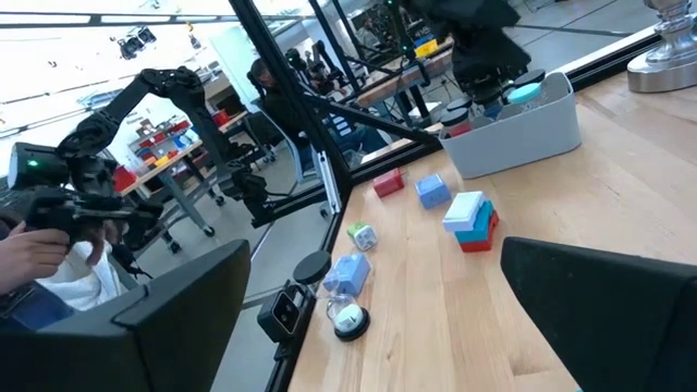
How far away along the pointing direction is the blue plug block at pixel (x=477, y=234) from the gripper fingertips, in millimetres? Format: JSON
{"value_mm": 274}
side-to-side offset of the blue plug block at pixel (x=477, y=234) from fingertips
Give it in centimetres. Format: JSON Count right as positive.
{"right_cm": 14.1}
